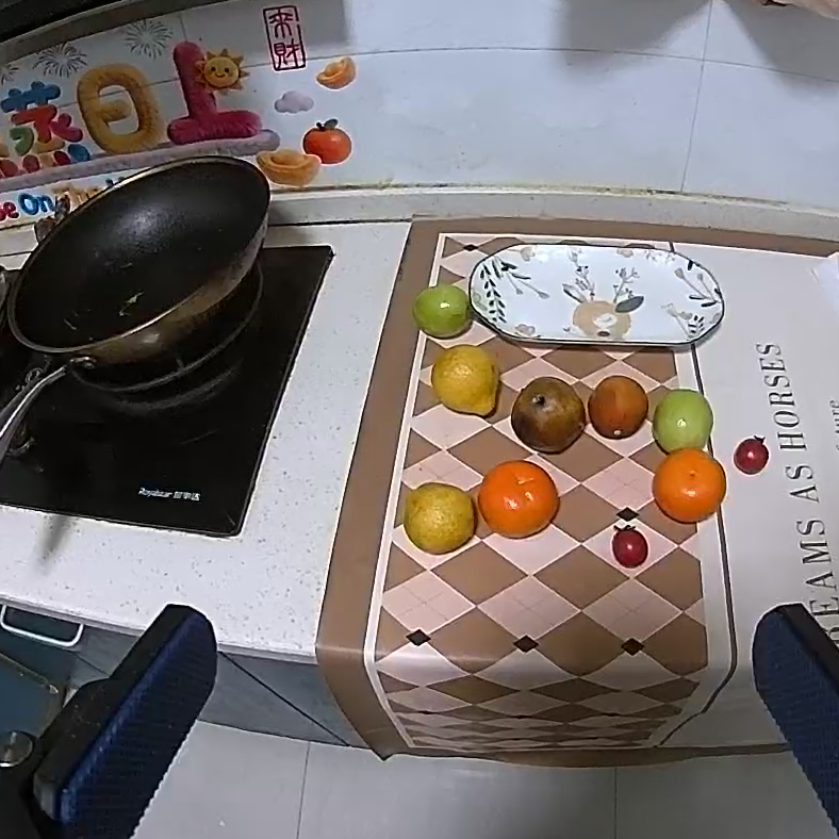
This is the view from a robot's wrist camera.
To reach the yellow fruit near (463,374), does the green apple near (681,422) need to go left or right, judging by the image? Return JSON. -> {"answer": "left"}
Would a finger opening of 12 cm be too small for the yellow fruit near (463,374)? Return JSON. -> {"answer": false}
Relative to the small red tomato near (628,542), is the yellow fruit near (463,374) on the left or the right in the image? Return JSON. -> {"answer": "left"}
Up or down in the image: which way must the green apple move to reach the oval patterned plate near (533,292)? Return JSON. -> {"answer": "up"}
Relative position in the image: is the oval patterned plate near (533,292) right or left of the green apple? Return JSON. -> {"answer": "left"}
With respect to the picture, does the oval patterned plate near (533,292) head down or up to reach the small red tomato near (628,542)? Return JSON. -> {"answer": "down"}
